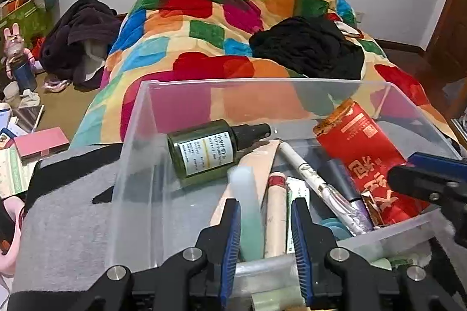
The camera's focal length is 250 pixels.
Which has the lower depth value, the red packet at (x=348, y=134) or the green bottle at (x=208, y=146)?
The nearer one is the green bottle.
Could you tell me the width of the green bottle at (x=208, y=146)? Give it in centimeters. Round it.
Approximately 4 cm.
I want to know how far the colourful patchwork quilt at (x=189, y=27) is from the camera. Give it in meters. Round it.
About 0.59 m from the camera.
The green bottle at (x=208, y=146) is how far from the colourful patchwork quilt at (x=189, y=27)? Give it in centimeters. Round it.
I'd say 52 cm.
